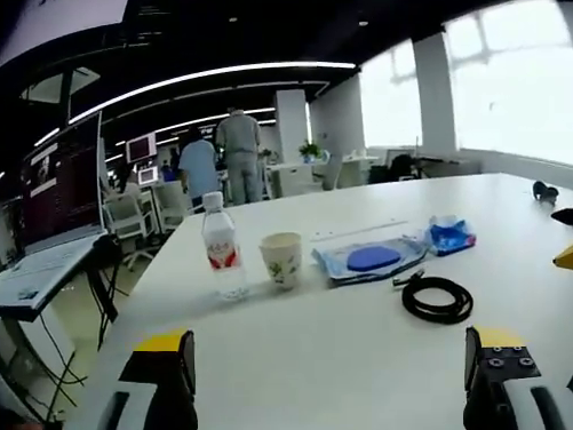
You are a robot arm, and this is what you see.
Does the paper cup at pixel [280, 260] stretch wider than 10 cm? No.
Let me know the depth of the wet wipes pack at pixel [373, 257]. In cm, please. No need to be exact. Maybe 46 cm.
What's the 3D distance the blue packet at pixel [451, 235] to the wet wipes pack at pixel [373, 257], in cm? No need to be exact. roughly 21 cm
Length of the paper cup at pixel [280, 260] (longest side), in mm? Probably 95 mm.
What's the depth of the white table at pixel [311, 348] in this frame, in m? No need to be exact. Looks like 0.27 m.
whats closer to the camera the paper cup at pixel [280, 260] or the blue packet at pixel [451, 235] Should be the paper cup.
